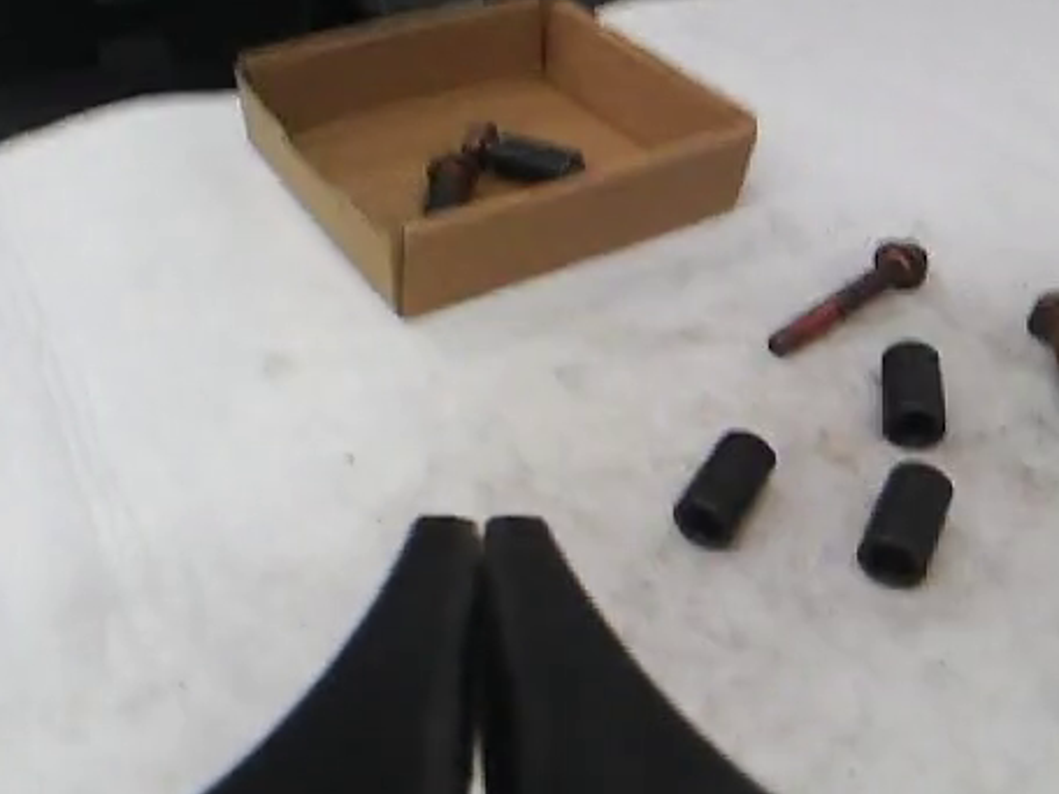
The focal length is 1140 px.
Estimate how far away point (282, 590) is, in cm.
28.8
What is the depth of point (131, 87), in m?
0.50
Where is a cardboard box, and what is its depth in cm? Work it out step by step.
Position in the image: (349, 110)
Endpoints: (297, 193), (700, 84)
Apparent span = √((700 - 297)² + (193 - 84)²) = 417 px
Physical span ≈ 16.4 cm
Distance from the camera = focal length · physical span / apparent span = 1140 · 16.4 / 417 = 44.8 cm
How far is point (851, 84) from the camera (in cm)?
51.1
